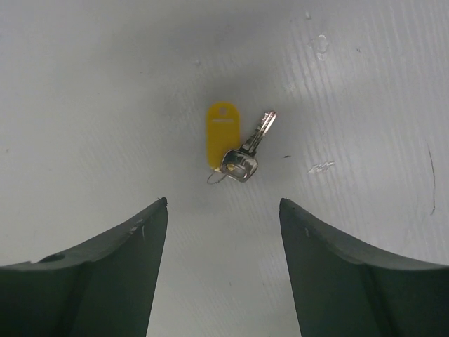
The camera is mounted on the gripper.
Question: With the gripper camera view in mind, would the yellow tag be narrower than 10 millimeters?
[A] No [B] Yes
Answer: A

Question: With respect to the yellow tag at x=223, y=117, what is the relative position of the silver key at x=239, y=164 along the camera's left/right, up/down and forward/back axes?
[A] 11 millimeters to the right, 31 millimeters up, 10 millimeters forward [B] 11 millimeters to the right, 31 millimeters down, 10 millimeters forward
Answer: B

